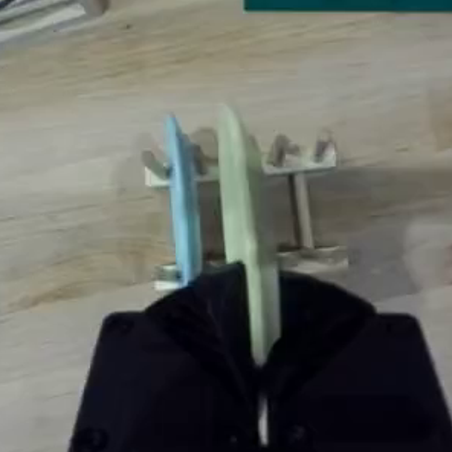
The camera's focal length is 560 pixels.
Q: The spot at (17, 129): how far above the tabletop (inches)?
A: about 0.0 inches
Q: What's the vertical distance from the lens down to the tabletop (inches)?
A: about 14.8 inches
